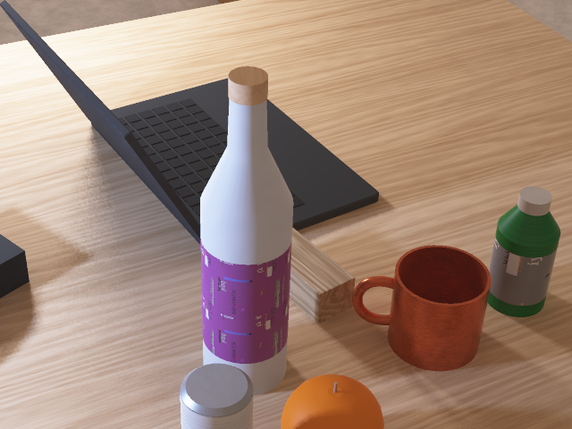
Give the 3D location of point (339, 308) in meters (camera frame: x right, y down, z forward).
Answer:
(0.052, 0.092, 1.021)

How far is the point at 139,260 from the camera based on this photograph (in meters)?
1.08

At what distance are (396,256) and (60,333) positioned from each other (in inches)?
13.95

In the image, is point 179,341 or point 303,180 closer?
point 179,341

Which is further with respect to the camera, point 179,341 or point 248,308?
point 179,341

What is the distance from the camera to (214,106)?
131.6cm

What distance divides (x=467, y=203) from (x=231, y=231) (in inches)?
17.17

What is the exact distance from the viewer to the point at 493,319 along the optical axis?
1.03 metres

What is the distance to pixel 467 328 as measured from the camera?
3.092 feet

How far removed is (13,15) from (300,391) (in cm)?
54.4

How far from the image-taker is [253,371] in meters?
0.92

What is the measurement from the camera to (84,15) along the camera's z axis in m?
3.47

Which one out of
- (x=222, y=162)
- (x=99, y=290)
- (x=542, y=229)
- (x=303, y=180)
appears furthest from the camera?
(x=303, y=180)

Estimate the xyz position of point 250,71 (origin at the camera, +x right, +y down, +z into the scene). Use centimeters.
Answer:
(-2.7, -10.8, 79.2)

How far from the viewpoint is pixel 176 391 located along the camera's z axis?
0.94 m

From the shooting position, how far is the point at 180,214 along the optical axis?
104.3 centimetres

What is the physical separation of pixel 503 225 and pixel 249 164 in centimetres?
30.2
